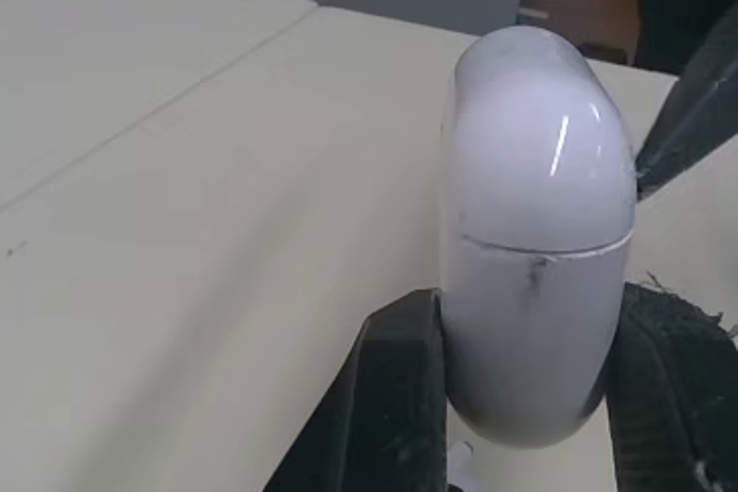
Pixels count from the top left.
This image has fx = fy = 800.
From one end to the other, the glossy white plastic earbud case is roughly 45mm.
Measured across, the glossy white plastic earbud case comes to 18mm.
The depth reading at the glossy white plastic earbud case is 73mm.
